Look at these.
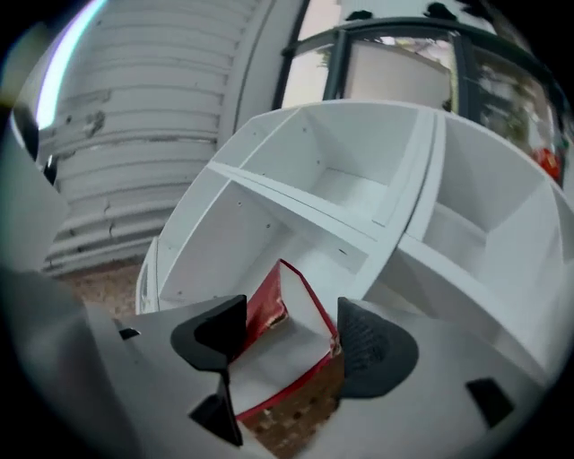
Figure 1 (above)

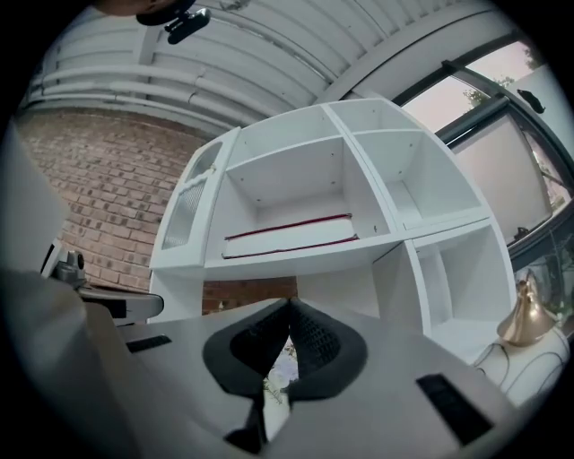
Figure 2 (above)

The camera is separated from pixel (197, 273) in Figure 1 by 34.4 cm.
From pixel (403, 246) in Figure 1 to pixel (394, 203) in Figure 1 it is 4.5 cm.
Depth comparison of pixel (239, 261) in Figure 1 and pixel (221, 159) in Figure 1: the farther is pixel (221, 159) in Figure 1.
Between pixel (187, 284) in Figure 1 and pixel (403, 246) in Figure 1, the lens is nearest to pixel (403, 246) in Figure 1.
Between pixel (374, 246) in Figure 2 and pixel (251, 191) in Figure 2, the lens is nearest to pixel (374, 246) in Figure 2.
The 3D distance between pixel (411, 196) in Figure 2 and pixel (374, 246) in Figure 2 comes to 47.6 cm.
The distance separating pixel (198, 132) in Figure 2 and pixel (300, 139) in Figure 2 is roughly 115.0 cm.
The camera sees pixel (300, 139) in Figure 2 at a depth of 63.6 cm.
